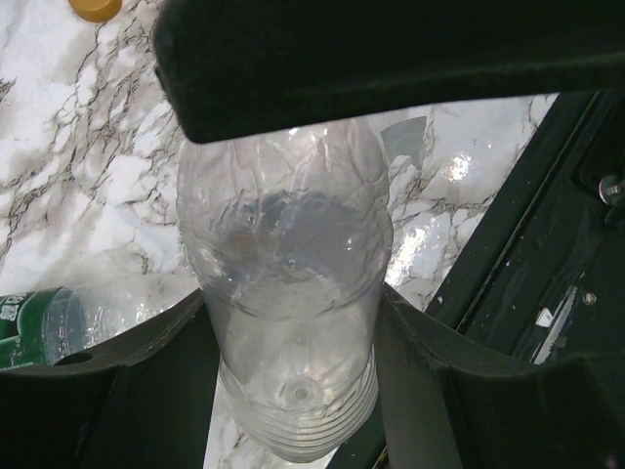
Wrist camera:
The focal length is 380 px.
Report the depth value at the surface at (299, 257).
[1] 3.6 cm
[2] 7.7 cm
[2] 7.7 cm
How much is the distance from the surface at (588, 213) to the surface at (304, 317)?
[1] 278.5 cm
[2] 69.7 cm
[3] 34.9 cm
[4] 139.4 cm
[3] 34.9 cm
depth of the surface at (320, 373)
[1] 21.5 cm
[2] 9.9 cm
[2] 9.9 cm
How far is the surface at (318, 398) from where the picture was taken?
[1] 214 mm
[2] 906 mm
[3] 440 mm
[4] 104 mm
[4] 104 mm
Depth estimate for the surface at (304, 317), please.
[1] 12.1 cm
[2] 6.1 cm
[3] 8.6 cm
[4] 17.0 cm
[3] 8.6 cm
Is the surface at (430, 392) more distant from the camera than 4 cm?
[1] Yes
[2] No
[1] Yes
